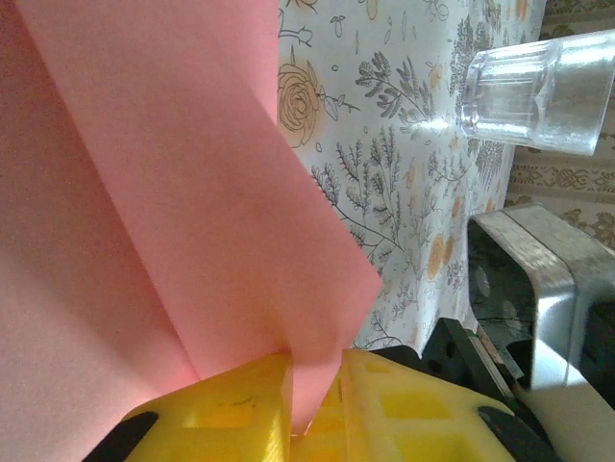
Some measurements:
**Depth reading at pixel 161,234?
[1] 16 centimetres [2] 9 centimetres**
2

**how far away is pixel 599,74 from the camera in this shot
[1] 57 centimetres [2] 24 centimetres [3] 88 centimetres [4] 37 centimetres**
2

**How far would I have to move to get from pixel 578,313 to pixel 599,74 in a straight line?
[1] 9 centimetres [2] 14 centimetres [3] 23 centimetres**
3

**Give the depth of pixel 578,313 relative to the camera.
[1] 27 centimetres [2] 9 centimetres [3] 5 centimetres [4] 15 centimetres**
2

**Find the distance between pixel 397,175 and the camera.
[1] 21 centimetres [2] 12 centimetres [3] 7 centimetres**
1

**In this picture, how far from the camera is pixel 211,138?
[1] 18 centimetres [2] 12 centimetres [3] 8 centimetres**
3

